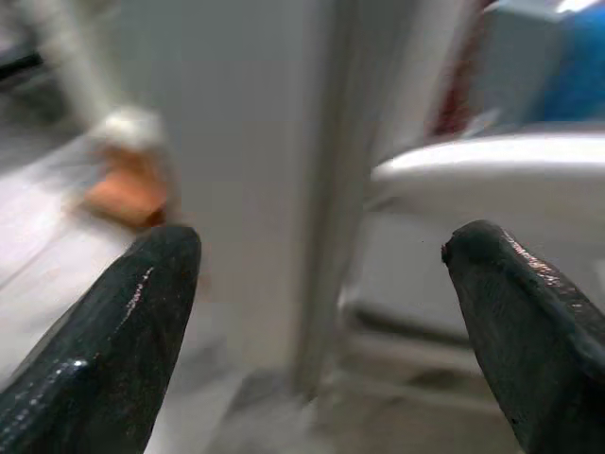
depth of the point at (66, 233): 102.6 cm.
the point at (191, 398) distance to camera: 81.7 cm.
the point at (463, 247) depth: 9.2 cm.
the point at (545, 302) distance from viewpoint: 6.5 cm.
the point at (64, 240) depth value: 100.9 cm.
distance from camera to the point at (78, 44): 82.6 cm.
